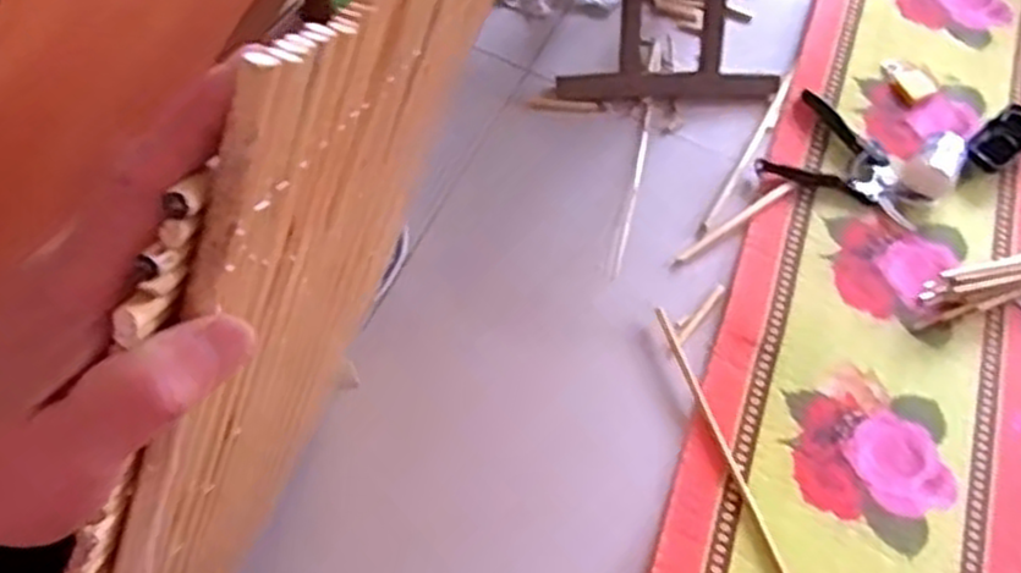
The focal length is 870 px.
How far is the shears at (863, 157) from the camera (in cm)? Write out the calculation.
Edge pixels: (755, 166), (909, 222)
Real size across the line of sight ≈ 19.2 cm
Size in the image = sqrt((909 - 755)^2 + (222 - 166)^2) = 164 px
Distance from the camera = focal length * real size / size in the image = 870 * 19.2 / 164 = 101.9 cm
